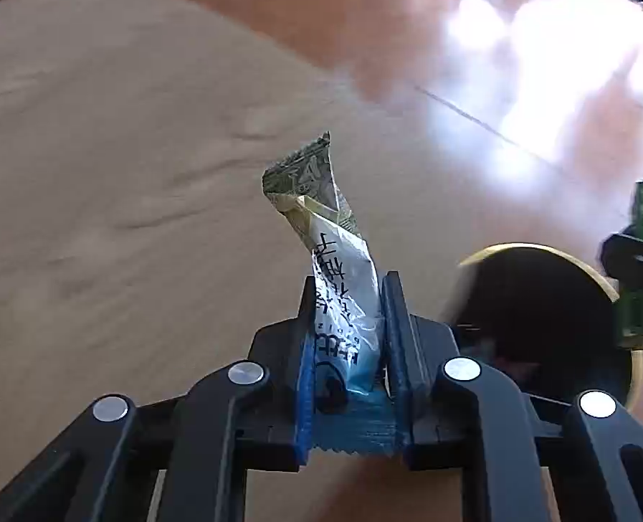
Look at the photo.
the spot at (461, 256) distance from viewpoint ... 215 millimetres.
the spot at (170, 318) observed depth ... 179 millimetres.
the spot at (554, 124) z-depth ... 1018 millimetres.
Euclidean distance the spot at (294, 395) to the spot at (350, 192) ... 163 millimetres.
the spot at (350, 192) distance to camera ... 228 millimetres.
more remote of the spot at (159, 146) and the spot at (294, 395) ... The spot at (159, 146).
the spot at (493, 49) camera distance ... 1196 millimetres.
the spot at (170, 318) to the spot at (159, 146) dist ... 105 millimetres.
